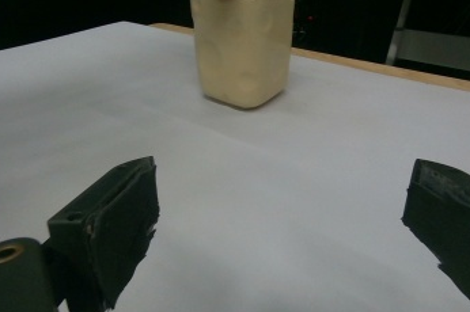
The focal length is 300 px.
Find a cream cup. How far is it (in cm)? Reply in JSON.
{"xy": [243, 49], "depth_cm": 26.9}
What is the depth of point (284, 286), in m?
0.158
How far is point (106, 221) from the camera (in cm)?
6.5
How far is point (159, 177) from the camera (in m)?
0.230
